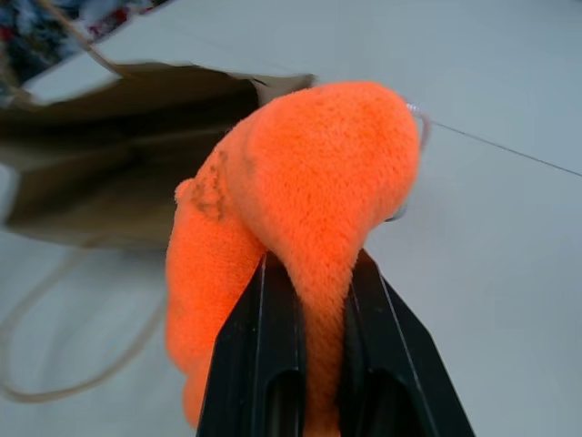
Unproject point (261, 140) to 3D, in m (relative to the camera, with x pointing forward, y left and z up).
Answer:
(0.079, 0.005, 0.017)

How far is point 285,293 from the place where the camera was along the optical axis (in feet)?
0.22

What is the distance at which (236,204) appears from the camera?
0.306 ft

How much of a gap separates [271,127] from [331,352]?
48 mm

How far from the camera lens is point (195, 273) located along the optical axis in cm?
10.9

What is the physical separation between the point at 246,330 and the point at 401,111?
0.184 feet

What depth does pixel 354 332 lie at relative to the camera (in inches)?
2.42

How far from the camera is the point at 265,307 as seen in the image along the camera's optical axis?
64 millimetres

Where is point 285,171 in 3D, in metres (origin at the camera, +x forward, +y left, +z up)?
(0.074, 0.000, 0.010)

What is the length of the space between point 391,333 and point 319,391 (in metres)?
0.02

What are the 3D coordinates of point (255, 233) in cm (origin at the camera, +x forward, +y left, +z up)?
(8.7, 0.7, -0.4)

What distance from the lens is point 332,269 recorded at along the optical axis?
0.221ft

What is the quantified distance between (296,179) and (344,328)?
0.099 feet

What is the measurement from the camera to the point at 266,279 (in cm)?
7.2

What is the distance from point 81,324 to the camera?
0.27 metres

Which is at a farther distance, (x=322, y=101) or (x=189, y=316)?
(x=189, y=316)

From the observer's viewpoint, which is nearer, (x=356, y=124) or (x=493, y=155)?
(x=356, y=124)

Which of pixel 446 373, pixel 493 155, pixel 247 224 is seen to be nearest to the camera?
pixel 446 373

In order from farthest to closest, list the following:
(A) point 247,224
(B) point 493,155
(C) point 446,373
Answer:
(B) point 493,155 > (A) point 247,224 > (C) point 446,373

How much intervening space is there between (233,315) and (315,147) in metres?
0.04

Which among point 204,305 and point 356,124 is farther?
point 204,305

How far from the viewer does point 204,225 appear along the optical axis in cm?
10.9
